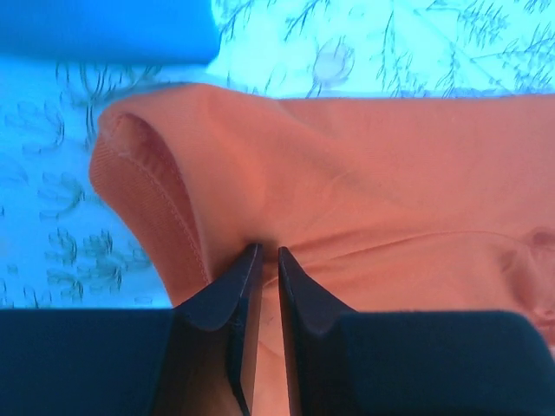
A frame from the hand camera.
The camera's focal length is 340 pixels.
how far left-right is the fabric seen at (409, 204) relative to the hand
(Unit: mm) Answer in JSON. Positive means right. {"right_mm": 69}
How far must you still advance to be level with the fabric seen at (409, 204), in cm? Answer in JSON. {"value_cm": 2.8}
